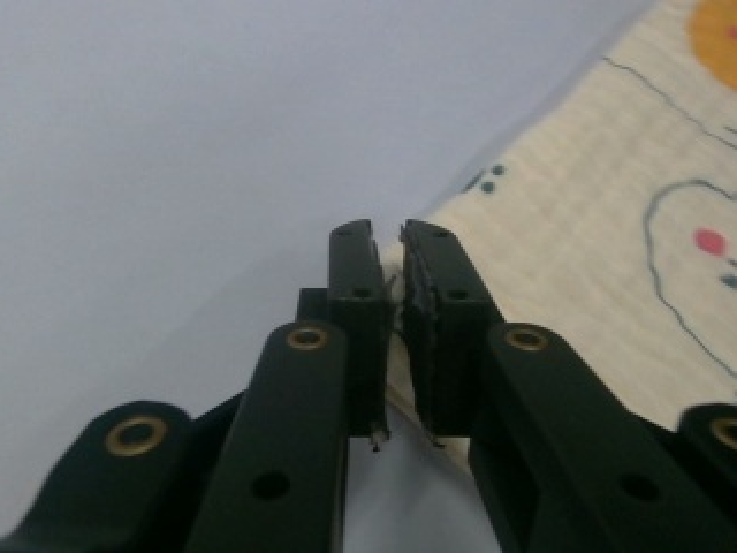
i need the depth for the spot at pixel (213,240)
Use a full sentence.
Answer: The spot at pixel (213,240) has a depth from the camera of 12.4 cm.
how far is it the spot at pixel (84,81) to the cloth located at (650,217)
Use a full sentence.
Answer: The distance of the spot at pixel (84,81) from the cloth located at (650,217) is about 16.8 cm.
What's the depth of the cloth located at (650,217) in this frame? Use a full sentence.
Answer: The camera sees the cloth located at (650,217) at a depth of 14.7 cm.
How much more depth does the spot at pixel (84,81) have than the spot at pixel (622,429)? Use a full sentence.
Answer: The front-to-back separation from the spot at pixel (622,429) back to the spot at pixel (84,81) is 8.2 cm.
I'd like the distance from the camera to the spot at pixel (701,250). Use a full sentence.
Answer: From where the picture was taken, the spot at pixel (701,250) is about 14.5 cm away.
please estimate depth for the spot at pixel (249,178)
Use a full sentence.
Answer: Looking through the camera, the spot at pixel (249,178) is about 13.3 cm away.
